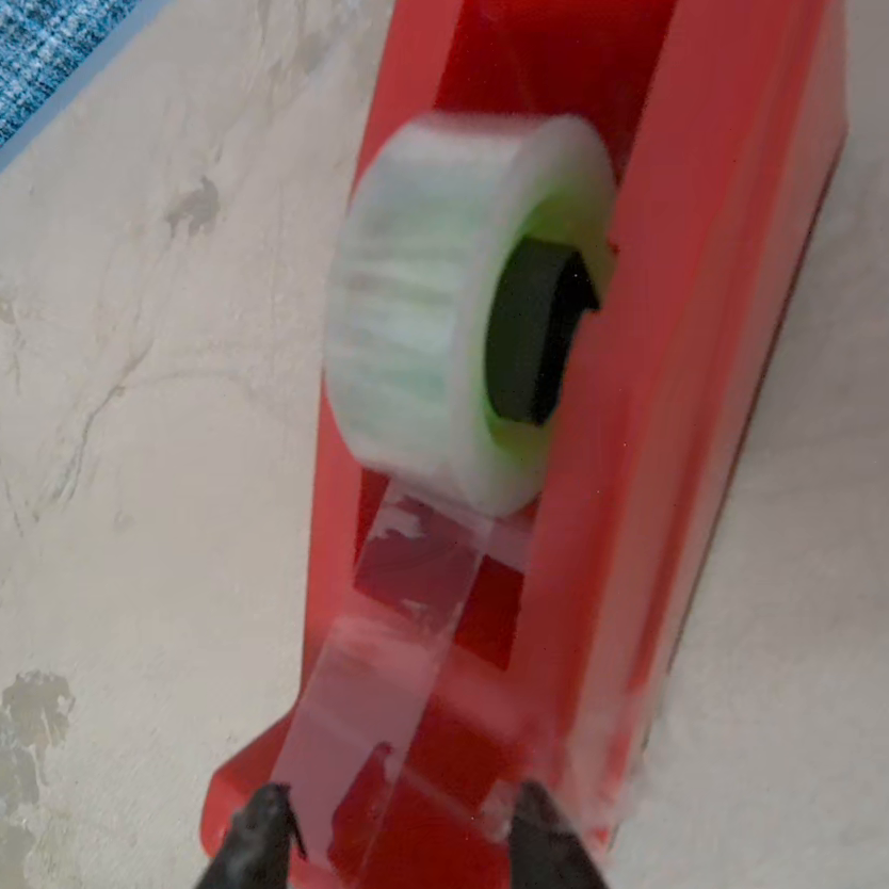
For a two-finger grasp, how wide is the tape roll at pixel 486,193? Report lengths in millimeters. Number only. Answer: 32
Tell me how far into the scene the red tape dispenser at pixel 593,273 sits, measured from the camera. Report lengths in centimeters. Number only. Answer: 9.2
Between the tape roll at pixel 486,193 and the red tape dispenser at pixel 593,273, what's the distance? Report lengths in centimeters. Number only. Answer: 1.8
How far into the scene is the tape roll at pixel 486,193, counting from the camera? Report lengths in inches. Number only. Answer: 3.3
